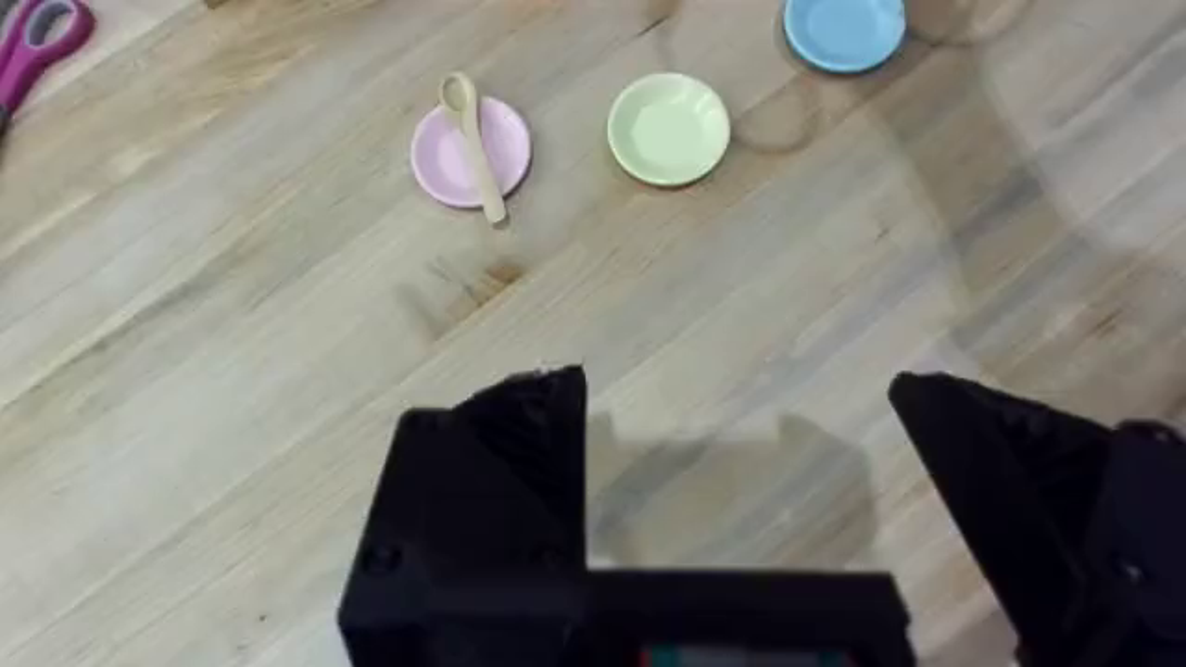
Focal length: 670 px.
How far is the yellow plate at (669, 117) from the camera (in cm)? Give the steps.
Actual size ~ 7.8 cm
Edge pixels: (608, 129), (729, 129)
Size in pixels = 729 - 608 = 121 px
Distance = focal length * actual size / size in pixels = 670 * 7.8 / 121 = 43.2 cm
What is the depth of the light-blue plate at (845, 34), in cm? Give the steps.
Actual size ~ 7.5 cm
Edge pixels: (788, 37), (903, 37)
Size in pixels = 903 - 788 = 115 px
Distance = focal length * actual size / size in pixels = 670 * 7.5 / 115 = 43.7 cm
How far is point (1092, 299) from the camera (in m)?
0.412
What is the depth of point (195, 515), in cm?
41.3
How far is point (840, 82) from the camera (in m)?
0.450
